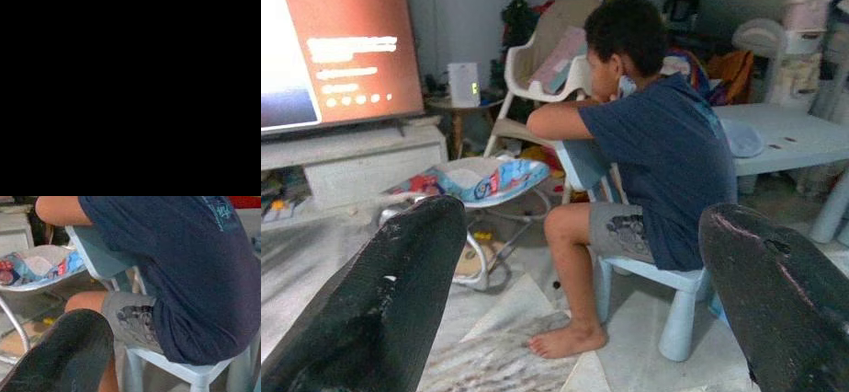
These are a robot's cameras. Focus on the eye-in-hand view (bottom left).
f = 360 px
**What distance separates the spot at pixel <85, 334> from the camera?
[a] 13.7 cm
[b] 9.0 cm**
b

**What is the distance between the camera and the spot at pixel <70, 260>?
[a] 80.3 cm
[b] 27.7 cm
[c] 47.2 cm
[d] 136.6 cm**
d

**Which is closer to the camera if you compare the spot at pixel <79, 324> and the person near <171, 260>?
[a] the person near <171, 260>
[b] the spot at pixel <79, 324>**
b

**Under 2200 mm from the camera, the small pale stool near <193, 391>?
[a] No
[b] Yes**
b

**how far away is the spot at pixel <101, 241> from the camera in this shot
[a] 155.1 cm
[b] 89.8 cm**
b

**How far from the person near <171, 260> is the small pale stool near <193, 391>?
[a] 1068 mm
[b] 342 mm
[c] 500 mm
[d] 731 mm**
b

